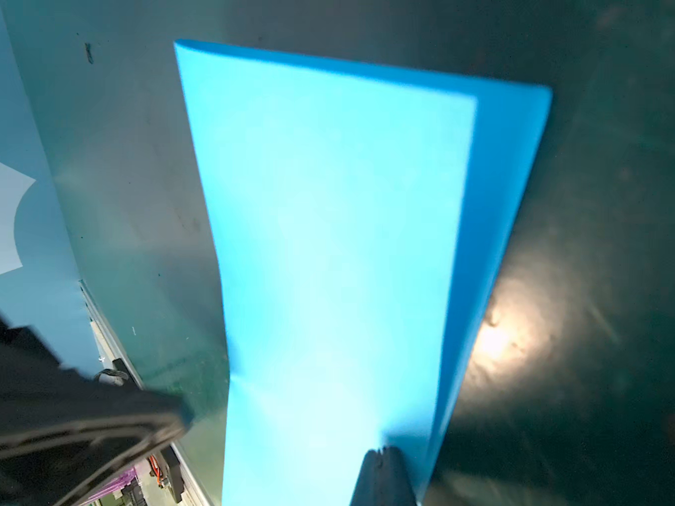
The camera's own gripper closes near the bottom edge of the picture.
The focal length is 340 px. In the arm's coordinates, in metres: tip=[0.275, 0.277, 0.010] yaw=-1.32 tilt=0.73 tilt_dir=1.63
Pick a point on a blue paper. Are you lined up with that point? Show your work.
Blue paper: at (365, 167)
Going straight down, the gripper lands at: (382, 460)
Error right in the image ≈ 0.000 m
Error up in the image ≈ 0.076 m
Image right, in the arm's axes = (cos(yaw), sin(yaw)) = (cos(-1.32), sin(-1.32)) = (0.248, -0.969)
Image up, in the arm's axes = (-sin(yaw), cos(yaw)) = (0.969, 0.248)
Move = error right × image right + error up × image up = 0.000 × (0.248, -0.969) + 0.076 × (0.969, 0.248) = (0.074, 0.019) m
Target = tip + move = (0.275, 0.277) + (0.074, 0.019) = (0.349, 0.296) m
Distance to move = √(0.074² + 0.019²) = 0.076 m
Lined up (within 0.02 m)? 0.076 ≥ 0.02, so no
